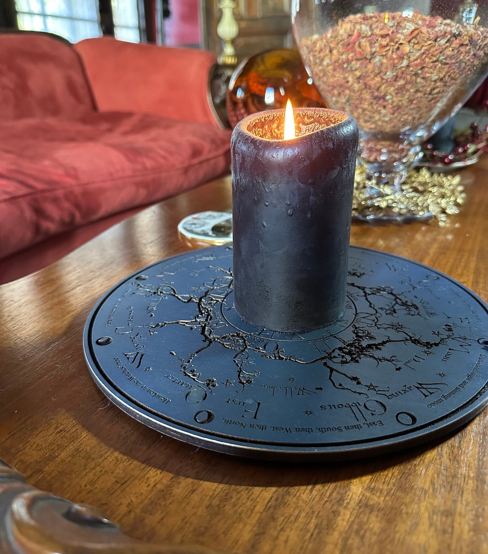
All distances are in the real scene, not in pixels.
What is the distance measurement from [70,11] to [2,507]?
403 cm

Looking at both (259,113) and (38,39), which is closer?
(259,113)

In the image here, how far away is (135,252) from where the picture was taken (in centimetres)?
66

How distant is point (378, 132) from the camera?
2.59 ft

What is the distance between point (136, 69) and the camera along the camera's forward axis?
197 cm

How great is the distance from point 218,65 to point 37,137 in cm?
75

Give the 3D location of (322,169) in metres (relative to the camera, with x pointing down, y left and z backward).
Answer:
(-0.08, -0.06, -0.38)

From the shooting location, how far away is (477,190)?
93cm

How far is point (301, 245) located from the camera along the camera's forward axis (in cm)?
40

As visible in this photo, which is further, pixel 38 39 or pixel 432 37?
pixel 38 39

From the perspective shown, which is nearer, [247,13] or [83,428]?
[83,428]

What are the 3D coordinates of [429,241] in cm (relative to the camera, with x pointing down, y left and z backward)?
(-5, -27, -70)

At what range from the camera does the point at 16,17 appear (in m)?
2.95

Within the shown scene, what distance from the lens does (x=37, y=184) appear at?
3.77ft

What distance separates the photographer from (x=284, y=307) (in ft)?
1.36

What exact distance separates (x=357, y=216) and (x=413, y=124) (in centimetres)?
17

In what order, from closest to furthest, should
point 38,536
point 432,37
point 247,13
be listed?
point 38,536 < point 432,37 < point 247,13

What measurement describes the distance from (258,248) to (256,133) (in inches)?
4.5

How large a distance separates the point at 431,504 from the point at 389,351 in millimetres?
137

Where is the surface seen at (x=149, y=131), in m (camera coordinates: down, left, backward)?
(-0.51, 0.33, -1.69)

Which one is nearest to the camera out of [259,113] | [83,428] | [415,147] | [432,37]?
[83,428]

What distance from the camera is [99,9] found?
3.61 meters

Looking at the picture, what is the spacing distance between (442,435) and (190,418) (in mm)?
167
